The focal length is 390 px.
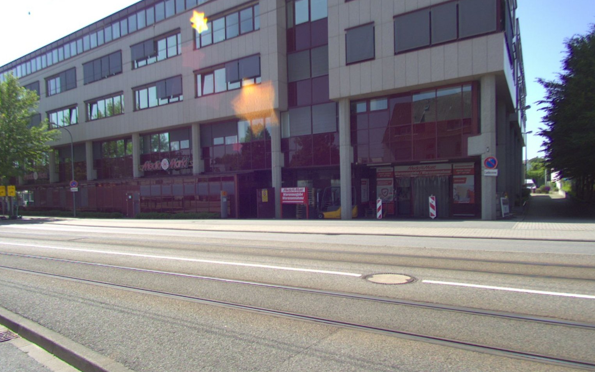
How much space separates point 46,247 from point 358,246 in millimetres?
9131

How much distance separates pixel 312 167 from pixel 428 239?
14179 millimetres

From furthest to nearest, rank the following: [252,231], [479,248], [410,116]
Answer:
[410,116]
[252,231]
[479,248]

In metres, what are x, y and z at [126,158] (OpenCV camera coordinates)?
(-16.10, -2.55, 35.29)

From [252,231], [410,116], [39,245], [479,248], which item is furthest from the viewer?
[410,116]

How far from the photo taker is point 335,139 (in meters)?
24.7

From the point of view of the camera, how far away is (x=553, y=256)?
7.37 metres

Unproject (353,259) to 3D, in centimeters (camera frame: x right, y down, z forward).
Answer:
(108, 140, 771)

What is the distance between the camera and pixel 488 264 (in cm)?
694

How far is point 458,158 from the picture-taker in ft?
69.5

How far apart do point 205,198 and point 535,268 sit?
23658mm

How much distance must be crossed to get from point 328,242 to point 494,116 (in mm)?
12923

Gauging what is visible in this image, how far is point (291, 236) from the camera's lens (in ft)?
46.1

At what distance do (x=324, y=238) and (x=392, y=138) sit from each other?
1193cm

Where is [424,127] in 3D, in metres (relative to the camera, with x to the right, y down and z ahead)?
(6.93, -3.09, 22.11)

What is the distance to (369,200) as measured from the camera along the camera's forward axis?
28.7 metres

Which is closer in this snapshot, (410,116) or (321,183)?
(410,116)

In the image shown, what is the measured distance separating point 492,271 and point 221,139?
2847cm

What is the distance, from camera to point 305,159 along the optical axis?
84.4ft

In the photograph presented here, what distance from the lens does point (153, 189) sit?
3024 cm

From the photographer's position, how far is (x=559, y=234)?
11576mm

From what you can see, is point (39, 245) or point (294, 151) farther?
point (294, 151)
